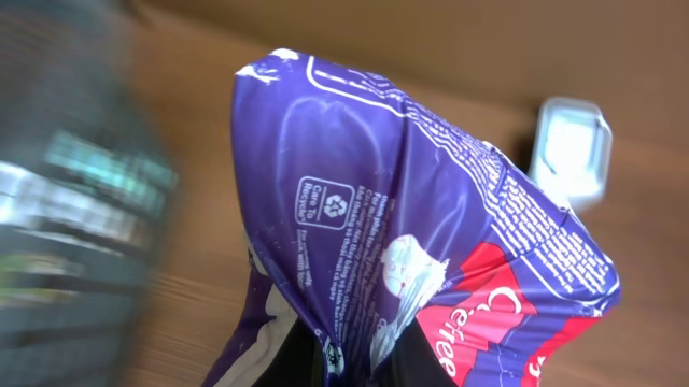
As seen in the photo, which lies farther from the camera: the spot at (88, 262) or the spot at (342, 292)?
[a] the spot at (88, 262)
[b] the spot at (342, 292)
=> [a]
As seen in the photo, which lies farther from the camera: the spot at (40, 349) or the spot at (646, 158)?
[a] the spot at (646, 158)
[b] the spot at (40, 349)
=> [a]
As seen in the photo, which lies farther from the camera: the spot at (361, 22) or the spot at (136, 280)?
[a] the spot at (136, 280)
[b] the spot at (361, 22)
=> [b]
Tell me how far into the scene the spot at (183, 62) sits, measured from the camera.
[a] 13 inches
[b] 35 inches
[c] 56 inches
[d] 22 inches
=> [d]
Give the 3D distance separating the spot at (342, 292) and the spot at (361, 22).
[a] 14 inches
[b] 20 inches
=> [b]
